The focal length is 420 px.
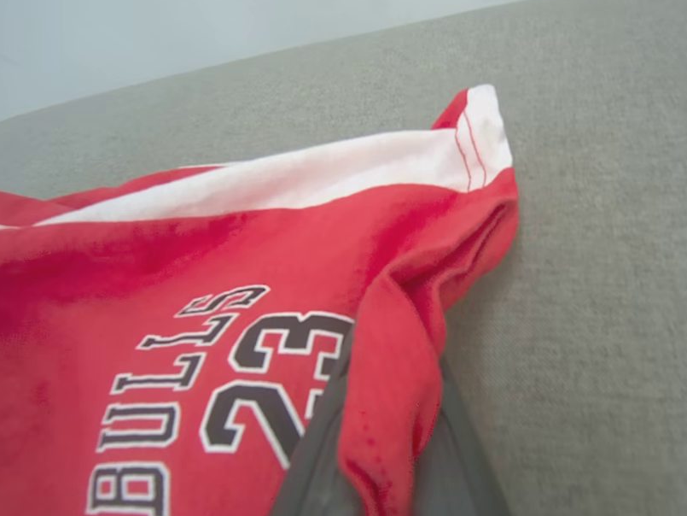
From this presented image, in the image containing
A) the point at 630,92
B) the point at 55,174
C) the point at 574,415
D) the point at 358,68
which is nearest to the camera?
the point at 574,415

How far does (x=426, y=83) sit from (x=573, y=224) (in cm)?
13.6

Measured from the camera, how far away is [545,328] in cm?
11.6

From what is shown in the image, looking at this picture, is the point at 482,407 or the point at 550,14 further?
the point at 550,14

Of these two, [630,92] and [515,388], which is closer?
[515,388]

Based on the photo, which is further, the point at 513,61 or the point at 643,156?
the point at 513,61

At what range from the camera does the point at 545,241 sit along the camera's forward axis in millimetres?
136

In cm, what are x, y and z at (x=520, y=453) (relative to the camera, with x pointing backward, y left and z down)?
(-9.8, -4.5, 5.0)

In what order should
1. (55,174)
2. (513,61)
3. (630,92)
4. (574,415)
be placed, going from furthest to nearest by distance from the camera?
(55,174), (513,61), (630,92), (574,415)

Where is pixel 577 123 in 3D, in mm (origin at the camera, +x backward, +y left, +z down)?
(-169, -97, -57)

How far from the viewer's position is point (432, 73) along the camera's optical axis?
243 millimetres

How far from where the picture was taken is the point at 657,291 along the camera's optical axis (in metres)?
0.109

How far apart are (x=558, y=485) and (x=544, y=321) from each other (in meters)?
0.046

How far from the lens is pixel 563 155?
0.159 meters

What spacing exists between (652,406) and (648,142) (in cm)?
10.4

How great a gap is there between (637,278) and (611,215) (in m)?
0.027

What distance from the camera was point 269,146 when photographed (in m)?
0.250

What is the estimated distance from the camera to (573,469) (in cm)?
9.1

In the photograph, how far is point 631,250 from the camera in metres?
0.120

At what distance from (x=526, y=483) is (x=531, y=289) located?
0.059 meters

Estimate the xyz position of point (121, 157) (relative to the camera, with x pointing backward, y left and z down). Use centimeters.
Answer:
(-31.4, 14.7, -6.6)

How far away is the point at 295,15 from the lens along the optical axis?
1.523ft

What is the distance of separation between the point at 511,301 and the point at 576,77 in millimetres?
132
